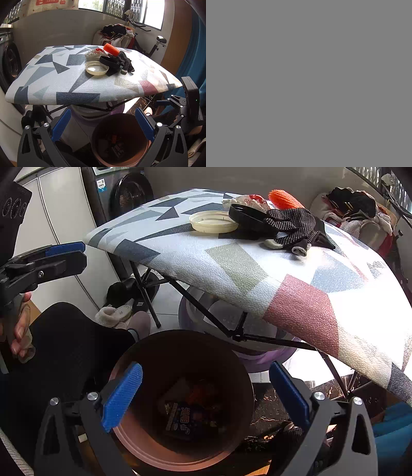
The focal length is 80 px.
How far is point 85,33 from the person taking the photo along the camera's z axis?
1.095 metres

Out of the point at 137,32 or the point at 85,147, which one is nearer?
the point at 85,147

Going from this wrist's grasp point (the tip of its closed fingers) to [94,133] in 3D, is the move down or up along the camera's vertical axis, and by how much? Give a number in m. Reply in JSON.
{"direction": "down", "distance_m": 0.147}

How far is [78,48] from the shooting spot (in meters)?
0.511

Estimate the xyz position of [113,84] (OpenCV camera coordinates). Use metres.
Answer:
(0.033, -0.003, 0.243)

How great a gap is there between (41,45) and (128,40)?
1.303 meters

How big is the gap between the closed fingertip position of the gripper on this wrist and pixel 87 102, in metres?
0.072

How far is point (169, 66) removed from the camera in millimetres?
784

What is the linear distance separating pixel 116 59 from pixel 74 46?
407 mm

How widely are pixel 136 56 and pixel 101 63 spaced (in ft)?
1.213

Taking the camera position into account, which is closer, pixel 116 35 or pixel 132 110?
pixel 132 110

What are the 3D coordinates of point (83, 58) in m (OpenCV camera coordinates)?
(-0.095, -0.138, 0.374)

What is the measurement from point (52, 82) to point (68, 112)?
16.0 cm

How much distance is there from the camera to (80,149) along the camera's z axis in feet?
1.365

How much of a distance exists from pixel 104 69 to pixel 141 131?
340mm

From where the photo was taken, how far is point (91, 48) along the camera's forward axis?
1.790ft

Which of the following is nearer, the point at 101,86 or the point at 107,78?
the point at 101,86

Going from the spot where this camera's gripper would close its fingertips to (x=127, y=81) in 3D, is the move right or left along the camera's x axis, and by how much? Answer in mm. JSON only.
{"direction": "right", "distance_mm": 86}

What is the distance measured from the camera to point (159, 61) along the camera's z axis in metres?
1.185

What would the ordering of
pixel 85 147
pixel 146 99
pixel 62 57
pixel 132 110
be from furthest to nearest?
1. pixel 146 99
2. pixel 132 110
3. pixel 85 147
4. pixel 62 57

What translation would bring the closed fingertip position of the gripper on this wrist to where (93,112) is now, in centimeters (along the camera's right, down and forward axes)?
(-5.4, 12.8, 32.3)

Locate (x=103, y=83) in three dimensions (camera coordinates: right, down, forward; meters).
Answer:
(0.003, -0.005, 0.241)

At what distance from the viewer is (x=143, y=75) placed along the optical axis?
32.1 centimetres

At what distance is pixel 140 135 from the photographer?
0.298 meters

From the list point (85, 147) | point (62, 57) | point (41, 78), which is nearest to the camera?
point (41, 78)

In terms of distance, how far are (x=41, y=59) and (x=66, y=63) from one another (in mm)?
189

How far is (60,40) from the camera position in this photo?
919 millimetres
